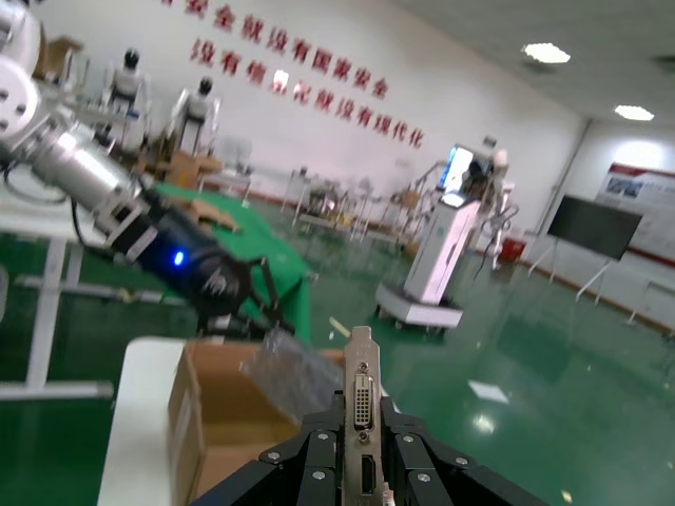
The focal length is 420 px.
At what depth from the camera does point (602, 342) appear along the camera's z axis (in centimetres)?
533.6

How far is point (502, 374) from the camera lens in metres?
3.312

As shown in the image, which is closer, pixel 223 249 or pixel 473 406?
pixel 223 249

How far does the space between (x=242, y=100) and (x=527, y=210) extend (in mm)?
5938

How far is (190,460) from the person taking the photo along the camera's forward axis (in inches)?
20.17

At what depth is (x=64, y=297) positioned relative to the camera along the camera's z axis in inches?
90.71

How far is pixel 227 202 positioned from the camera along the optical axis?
98.76 inches

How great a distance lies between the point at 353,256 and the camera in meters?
5.399

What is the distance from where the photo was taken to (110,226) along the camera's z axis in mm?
395

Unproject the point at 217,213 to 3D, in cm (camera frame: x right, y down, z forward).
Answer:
(-61.5, -21.3, 208.6)

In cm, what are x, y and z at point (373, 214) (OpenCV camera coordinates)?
(56.7, -68.3, 688.4)

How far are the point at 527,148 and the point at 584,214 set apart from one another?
164.1 cm

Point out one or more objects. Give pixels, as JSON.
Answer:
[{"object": "bracket", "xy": [361, 385]}]

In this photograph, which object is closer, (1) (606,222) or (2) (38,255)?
(2) (38,255)

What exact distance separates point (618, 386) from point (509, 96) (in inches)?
214.65

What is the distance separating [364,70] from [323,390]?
22.023 ft

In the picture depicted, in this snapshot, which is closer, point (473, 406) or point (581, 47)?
point (473, 406)

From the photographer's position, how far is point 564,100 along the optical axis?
25.121ft
